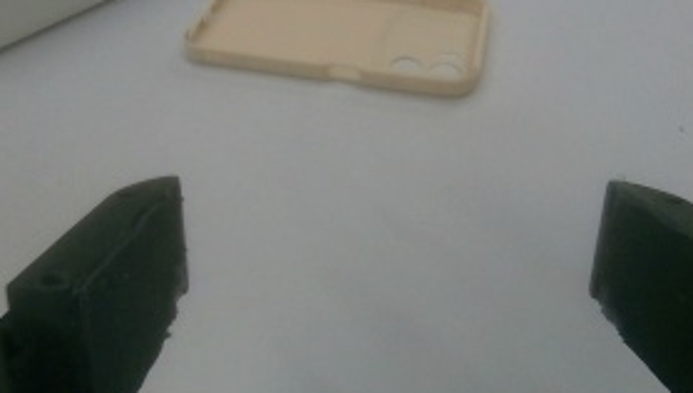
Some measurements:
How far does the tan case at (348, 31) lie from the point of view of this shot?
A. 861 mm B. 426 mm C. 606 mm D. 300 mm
D. 300 mm

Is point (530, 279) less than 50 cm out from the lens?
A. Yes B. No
A. Yes

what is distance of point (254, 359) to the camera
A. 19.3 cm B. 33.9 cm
A. 19.3 cm

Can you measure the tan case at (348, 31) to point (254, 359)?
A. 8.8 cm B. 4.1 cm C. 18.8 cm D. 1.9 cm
C. 18.8 cm

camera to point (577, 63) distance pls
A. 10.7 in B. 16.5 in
A. 10.7 in

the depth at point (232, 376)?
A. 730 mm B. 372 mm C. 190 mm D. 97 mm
C. 190 mm

